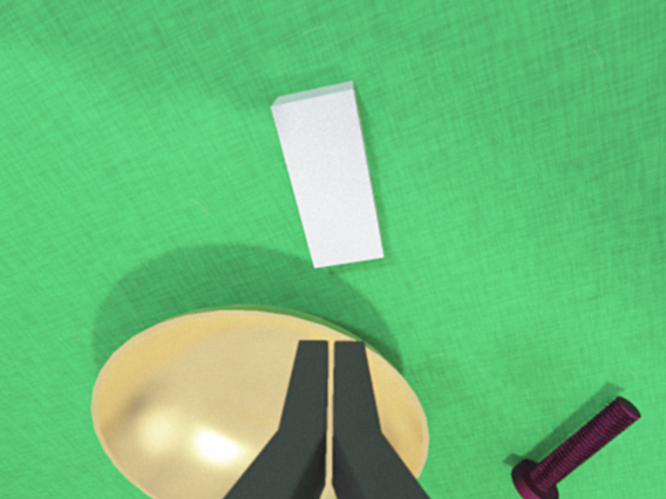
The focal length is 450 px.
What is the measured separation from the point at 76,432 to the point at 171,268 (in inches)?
6.88

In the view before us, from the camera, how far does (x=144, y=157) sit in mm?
220

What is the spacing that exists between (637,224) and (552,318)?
0.215 feet

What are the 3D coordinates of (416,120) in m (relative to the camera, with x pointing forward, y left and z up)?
(0.205, -0.038, 0.059)

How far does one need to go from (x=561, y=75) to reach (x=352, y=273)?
0.135 metres

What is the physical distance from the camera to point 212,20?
189 millimetres

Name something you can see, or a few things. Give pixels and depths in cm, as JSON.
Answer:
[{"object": "bolt", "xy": [571, 453], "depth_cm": 28.5}, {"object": "bowl", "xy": [226, 403], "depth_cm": 29.9}, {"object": "block", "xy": [330, 172], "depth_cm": 19.9}]

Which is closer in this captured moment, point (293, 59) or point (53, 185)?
point (293, 59)

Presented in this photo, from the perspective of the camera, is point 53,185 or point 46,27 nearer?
point 46,27

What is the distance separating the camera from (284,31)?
7.46 inches

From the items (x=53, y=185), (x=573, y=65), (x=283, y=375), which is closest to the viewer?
(x=573, y=65)

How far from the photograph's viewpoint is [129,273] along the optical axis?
0.255 m

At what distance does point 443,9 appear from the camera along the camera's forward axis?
183mm

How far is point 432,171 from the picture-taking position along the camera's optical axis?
217 mm

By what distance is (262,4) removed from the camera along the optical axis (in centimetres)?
18.5

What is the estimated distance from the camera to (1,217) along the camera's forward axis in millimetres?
241

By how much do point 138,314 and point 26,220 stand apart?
79mm

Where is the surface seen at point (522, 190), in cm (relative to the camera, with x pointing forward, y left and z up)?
(22.0, -9.2, 2.9)
